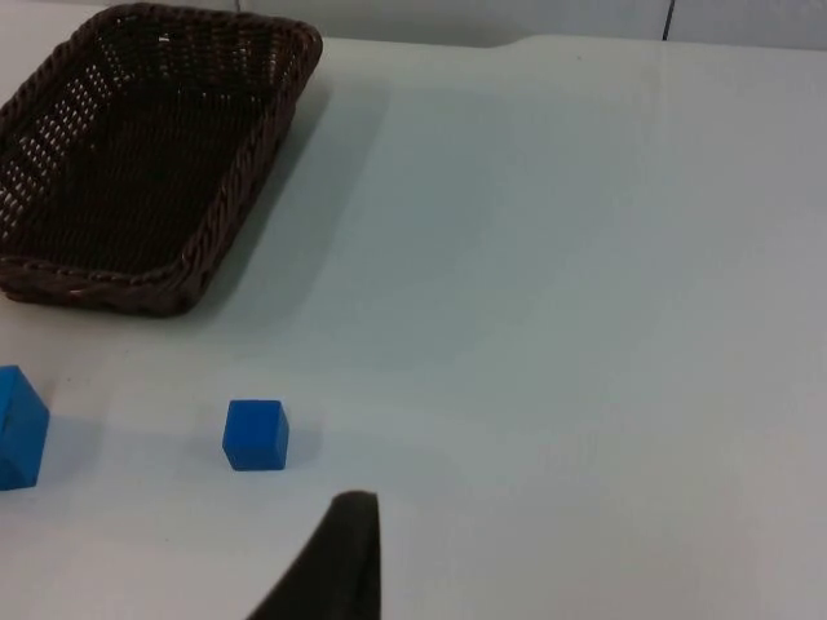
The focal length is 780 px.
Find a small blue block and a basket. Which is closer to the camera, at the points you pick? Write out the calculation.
Small blue block: pixel (255, 434), depth ≈ 43.1 cm
Basket: pixel (252, 162), depth ≈ 52.0 cm
Comparison: 43.1 < 52.0
Answer: small blue block
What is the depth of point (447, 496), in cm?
43.8
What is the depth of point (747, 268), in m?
0.537
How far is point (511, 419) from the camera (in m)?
0.467
